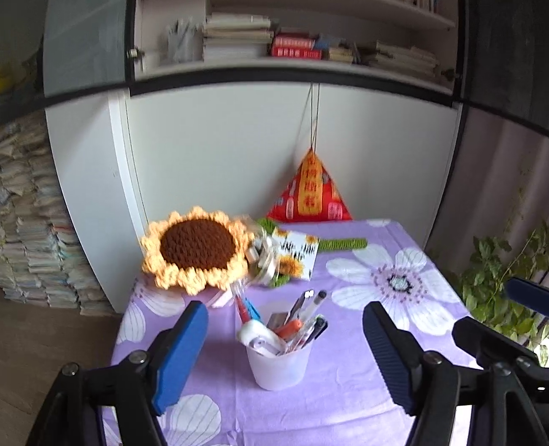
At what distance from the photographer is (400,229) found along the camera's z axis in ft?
1.905

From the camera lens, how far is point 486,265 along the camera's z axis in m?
0.503

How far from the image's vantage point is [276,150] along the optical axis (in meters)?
0.704

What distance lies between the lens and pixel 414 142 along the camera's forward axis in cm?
73.6

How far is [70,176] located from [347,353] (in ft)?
2.650

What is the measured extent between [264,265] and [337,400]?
227mm

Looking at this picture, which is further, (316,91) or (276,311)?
(316,91)

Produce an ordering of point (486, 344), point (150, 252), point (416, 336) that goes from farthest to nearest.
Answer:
point (150, 252) → point (416, 336) → point (486, 344)

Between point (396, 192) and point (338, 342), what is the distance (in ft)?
2.168

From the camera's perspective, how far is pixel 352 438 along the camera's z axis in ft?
0.678

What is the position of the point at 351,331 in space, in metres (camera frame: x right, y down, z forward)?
(0.113, 0.158, 0.345)

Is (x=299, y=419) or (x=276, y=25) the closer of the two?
(x=299, y=419)

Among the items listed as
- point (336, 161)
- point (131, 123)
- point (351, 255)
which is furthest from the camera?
point (336, 161)

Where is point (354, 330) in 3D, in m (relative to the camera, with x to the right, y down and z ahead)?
(0.118, 0.158, 0.347)

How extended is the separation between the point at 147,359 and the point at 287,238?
423 millimetres

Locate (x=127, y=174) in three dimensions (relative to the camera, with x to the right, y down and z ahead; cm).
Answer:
(-41.9, -14.1, 64.3)

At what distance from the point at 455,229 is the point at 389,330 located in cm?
101.2

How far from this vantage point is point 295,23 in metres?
0.756

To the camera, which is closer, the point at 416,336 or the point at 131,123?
the point at 416,336

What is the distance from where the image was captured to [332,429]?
219 millimetres

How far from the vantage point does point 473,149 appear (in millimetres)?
712

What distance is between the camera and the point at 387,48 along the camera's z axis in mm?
667

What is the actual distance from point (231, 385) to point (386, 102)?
0.783 meters
